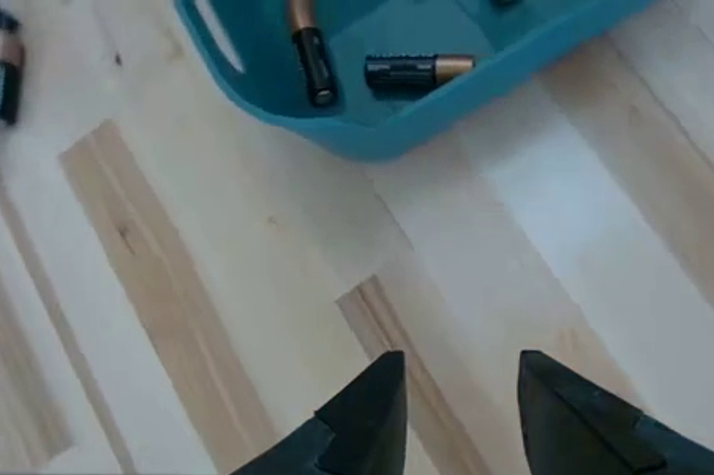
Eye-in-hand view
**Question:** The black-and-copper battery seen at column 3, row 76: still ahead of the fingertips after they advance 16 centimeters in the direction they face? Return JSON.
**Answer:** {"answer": true}

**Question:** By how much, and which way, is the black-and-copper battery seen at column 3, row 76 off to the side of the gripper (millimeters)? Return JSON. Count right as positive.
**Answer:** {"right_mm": -230}

